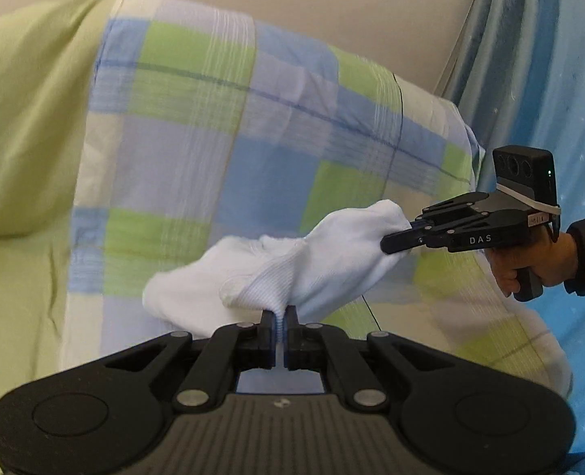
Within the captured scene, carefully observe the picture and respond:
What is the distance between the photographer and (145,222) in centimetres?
42.2

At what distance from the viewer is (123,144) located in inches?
14.00

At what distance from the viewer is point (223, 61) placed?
14.42 inches

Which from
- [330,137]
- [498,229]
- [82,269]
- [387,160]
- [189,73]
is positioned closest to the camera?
[498,229]

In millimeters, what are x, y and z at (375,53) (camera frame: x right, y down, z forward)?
(247, -535, 742)

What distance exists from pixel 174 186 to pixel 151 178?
0.04 metres

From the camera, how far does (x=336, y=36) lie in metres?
0.69

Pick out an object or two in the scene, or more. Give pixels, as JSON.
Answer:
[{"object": "blue curtain", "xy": [551, 82]}, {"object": "white ribbed garment", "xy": [320, 260]}, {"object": "light green sofa", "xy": [16, 142]}]

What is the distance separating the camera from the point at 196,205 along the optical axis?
0.44 m

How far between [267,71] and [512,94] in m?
0.69

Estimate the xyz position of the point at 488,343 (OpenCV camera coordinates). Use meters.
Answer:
(0.425, 0.226, 0.523)

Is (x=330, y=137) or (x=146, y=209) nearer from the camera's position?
(x=146, y=209)

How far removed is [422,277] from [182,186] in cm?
58.7

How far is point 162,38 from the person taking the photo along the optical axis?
0.32 meters

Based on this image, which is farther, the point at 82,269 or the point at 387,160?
the point at 387,160

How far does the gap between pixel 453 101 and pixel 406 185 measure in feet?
1.44

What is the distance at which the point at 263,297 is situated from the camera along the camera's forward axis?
0.471 ft

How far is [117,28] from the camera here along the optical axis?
0.923 ft
